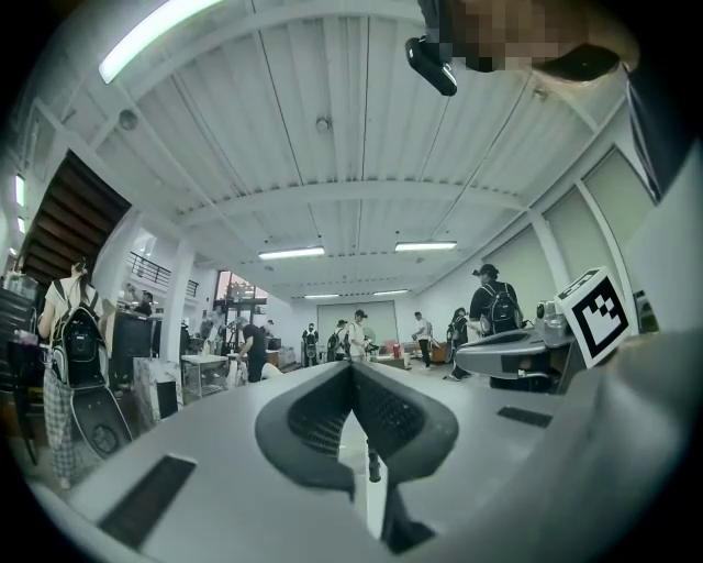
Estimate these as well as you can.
From where the picture was taken, the point at column 380, row 326 is about 5.69 m away.
The point at column 243, row 186 lies at roughly 1.77 m from the camera.
Between the point at column 292, row 245 and the point at column 410, row 218, the one more in the foreground is the point at column 410, row 218.
